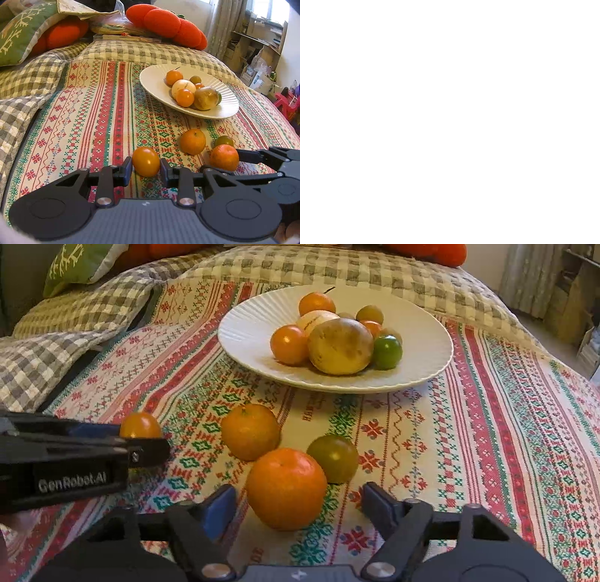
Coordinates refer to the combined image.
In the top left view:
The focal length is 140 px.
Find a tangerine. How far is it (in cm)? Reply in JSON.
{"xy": [193, 141], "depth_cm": 18.0}
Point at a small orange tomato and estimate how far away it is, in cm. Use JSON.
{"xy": [146, 163], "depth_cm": 13.9}
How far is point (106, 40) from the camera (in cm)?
39.5
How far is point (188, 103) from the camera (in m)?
0.227
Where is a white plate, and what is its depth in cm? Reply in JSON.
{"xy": [155, 80], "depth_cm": 28.5}
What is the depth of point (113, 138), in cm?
20.0
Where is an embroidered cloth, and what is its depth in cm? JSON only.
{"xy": [105, 116], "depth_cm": 23.3}
